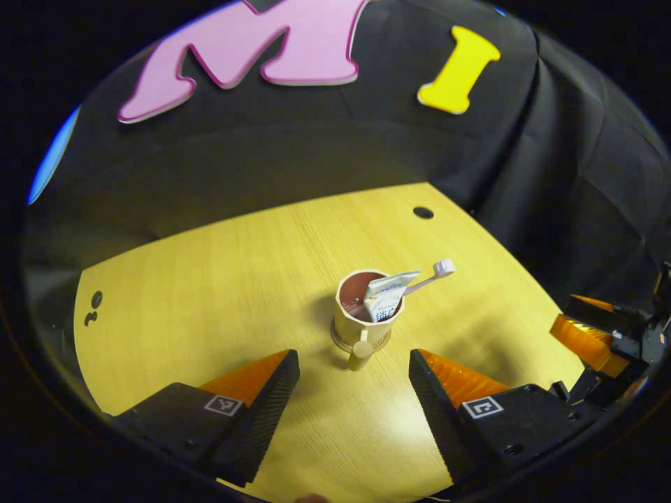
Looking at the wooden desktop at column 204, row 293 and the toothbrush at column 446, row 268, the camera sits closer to the toothbrush.
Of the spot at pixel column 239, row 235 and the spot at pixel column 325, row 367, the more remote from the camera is the spot at pixel column 239, row 235.
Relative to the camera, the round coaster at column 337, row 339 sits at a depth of 277 mm.
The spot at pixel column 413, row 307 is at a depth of 317 mm.
